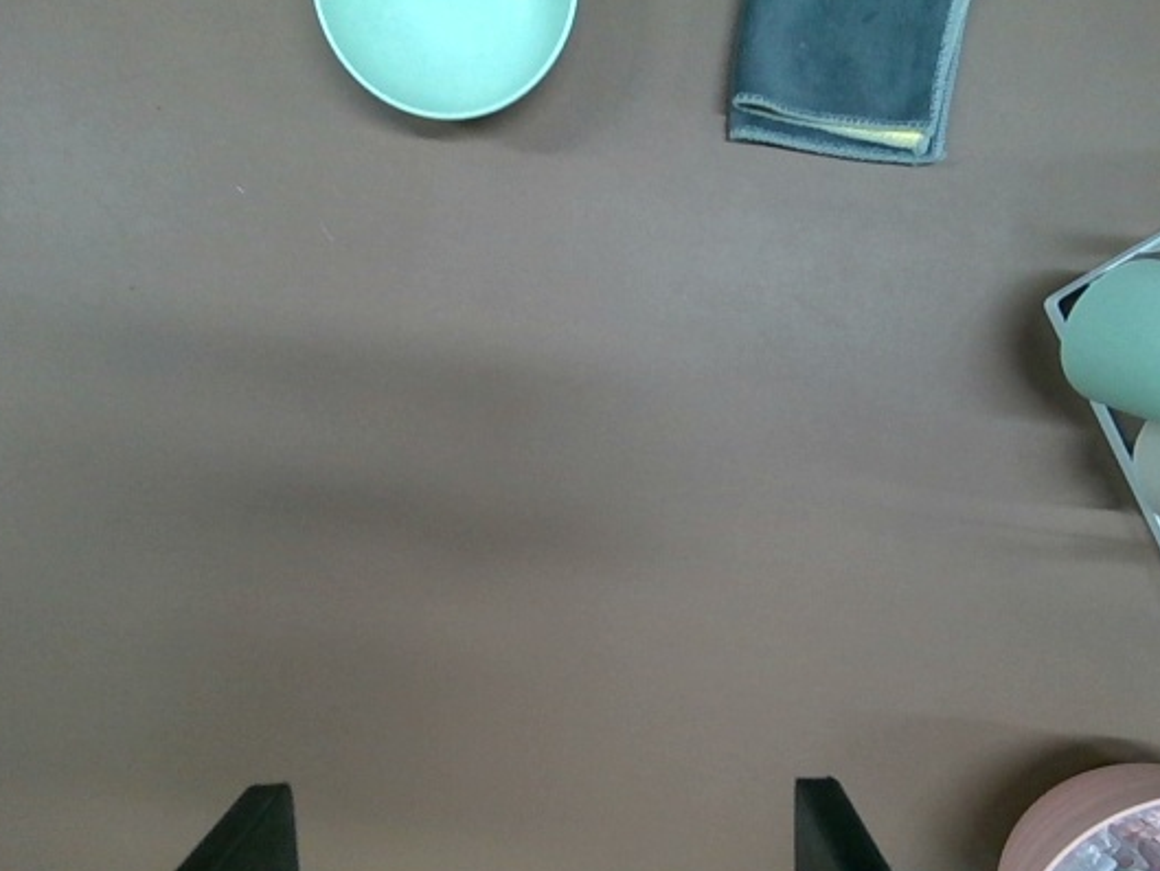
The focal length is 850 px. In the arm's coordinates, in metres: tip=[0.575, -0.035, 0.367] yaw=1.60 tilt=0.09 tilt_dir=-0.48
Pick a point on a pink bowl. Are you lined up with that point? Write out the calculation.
Pink bowl: pixel (1082, 832)
Spot straight below the gripper: (605, 465)
Gap right in the picture ≈ 0.270 m
Gap up in the picture ≈ -0.200 m
Picture right, in the arm's axes = (cos(yaw), sin(yaw)) = (cos(1.60), sin(1.60)) = (-0.029, 1.000)
Picture up, in the arm's axes = (-sin(yaw), cos(yaw)) = (-1.000, -0.029)
Move = gap right × picture right + gap up × picture up = 0.270 × (-0.029, 1.000) + (-0.200) × (-1.000, -0.029) = (0.192, 0.276) m
Target = tip + move = (0.575, -0.035) + (0.192, 0.276) = (0.767, 0.241) m
Distance to move = √(0.192² + 0.276²) = 0.336 m
Lined up (within 0.02 m)? 0.336 ≥ 0.02, so no
